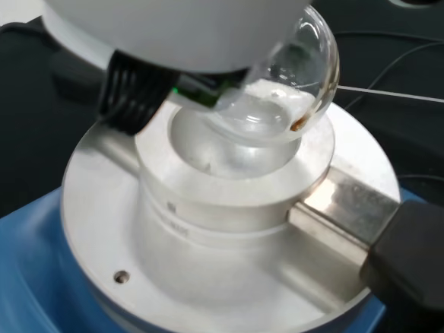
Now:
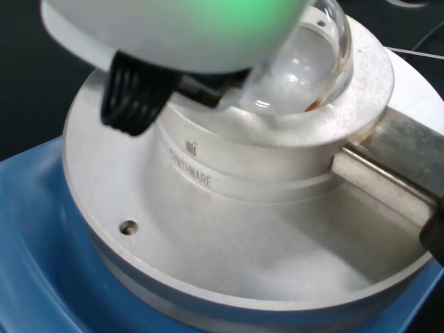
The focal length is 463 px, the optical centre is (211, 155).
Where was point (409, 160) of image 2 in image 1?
[347, 212]
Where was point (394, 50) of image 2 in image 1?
[352, 89]
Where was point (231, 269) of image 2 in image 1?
[208, 309]
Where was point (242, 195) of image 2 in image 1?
[215, 243]
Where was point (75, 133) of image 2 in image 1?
[72, 194]
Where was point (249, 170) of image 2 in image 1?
[220, 224]
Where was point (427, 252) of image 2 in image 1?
[366, 288]
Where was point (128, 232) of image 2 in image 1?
[121, 280]
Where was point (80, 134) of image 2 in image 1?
[76, 194]
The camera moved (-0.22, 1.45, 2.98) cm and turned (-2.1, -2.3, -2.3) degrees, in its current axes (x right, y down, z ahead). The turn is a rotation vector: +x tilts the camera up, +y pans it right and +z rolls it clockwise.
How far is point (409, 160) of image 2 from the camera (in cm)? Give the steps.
Match in image 1: (347, 212)
Lens distortion: small
Corrected for the turn = (347, 212) rotated by (2.1, 2.3, 2.3) degrees = (365, 201)
Parallax in x = 365 - 409 = -44 px
Pixels from centre = 365 - 211 = 154 px
Depth = (focal length * move right - pixels from centre * move ahead) / parallax = (463 * (-0.22) - 154 * 2.98) / (-44) = (-101.86 - 458.92) / (-44) = -560.78 / (-44) = 12.7 cm
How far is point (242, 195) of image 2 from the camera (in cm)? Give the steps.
Match in image 1: (215, 243)
Lens distortion: small
Corrected for the turn = (215, 243) rotated by (2.1, 2.3, 2.3) degrees = (230, 226)
Parallax in y = 226 - 195 = 31 px
Pixels from centre = 226 - 155 = 71 px
Depth = (focal length * move down - pixels from centre * move ahead) / parallax = (463 * 1.45 - 71 * 2.98) / 31 = (671.35 - 211.58) / 31 = 459.77 / 31 = 14.8 cm
